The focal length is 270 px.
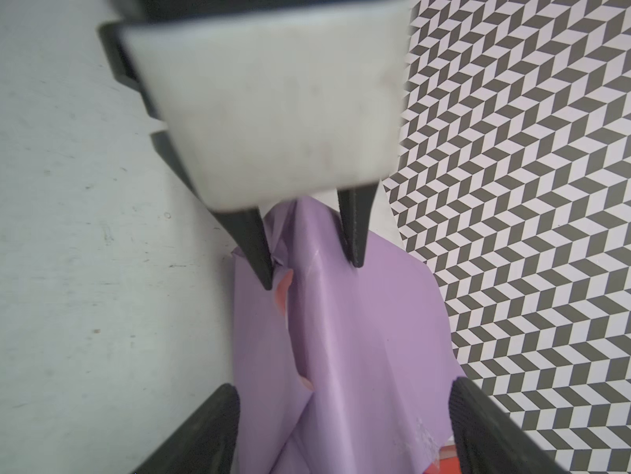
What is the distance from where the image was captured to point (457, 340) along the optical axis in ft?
1.52

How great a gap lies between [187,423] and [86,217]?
0.12 metres

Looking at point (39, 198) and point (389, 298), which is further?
point (389, 298)

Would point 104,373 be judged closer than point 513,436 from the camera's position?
No

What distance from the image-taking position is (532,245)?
0.41 meters

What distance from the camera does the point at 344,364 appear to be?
4.32 inches

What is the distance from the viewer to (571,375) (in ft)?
1.25

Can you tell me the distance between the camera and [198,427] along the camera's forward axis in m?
0.07

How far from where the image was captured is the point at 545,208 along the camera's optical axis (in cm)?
40.7

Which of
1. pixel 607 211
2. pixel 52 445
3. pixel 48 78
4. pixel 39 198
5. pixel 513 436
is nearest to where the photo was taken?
pixel 513 436

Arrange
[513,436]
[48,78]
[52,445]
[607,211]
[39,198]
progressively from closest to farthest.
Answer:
[513,436]
[52,445]
[39,198]
[48,78]
[607,211]

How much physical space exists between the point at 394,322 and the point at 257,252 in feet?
0.33

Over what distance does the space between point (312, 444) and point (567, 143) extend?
20.37 inches

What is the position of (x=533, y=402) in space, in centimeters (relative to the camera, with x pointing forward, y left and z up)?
(40.1, -32.7, -23.3)

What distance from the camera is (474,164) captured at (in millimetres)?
461

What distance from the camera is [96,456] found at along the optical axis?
0.361 ft

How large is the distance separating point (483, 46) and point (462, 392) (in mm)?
574

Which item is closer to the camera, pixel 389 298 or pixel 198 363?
pixel 198 363

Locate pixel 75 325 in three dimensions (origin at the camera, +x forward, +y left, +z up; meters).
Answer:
(0.120, 0.109, -0.037)

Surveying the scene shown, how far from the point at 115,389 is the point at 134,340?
21 millimetres

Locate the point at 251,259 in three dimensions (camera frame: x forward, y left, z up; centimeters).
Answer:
(13.0, 3.1, -1.0)

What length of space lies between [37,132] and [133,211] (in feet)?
0.18

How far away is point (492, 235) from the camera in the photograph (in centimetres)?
44.3
